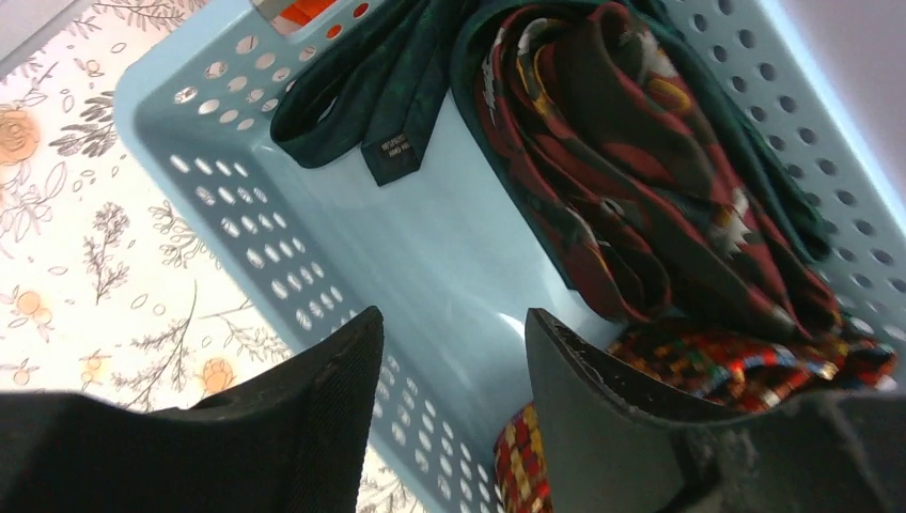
| fingertip proximity winner the fabric near (363, 98) vs the basket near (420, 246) | basket |
